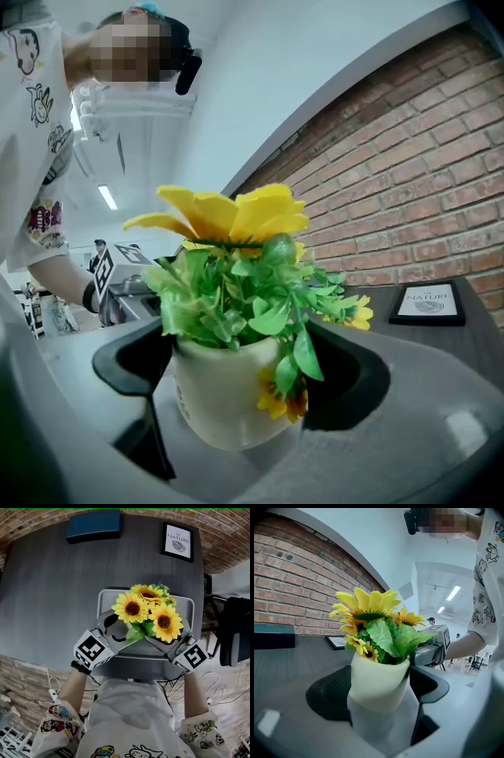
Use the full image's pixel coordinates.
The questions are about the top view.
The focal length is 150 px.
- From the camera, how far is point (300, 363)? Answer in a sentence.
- Its depth is about 8.0 cm.
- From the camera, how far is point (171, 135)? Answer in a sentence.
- Its depth is about 173.2 cm.
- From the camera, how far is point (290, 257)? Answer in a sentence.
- Its depth is about 9.9 cm.
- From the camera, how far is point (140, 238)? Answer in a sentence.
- Its depth is about 350.5 cm.
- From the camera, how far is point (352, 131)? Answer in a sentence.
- Its depth is about 39.0 cm.
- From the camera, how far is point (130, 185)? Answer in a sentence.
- Its depth is about 248.2 cm.
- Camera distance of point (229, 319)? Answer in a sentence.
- The depth is 8.6 cm.
